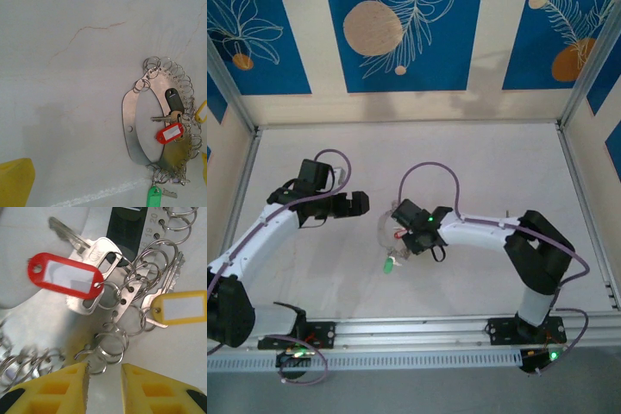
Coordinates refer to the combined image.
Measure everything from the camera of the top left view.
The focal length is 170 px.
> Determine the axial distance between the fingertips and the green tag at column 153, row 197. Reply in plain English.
Along the tool axis, the green tag at column 153, row 197 sits beyond the tool tip by 97 millimeters.
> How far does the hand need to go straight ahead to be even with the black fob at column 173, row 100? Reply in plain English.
In the pointing direction, the distance still to close between the jaws and the black fob at column 173, row 100 is 176 millimeters.
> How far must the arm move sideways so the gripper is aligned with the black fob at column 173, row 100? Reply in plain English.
Lining my fingers up with the black fob at column 173, row 100 takes a sideways move of 90 millimeters right.
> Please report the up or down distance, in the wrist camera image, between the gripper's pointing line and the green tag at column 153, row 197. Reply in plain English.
Looking through the wrist camera, the vertical separation between the gripper's forward line and the green tag at column 153, row 197 is 163 millimeters down.
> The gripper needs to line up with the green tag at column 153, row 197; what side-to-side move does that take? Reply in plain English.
Laterally, the green tag at column 153, row 197 lies away from the gripper tips by 54 millimeters right.
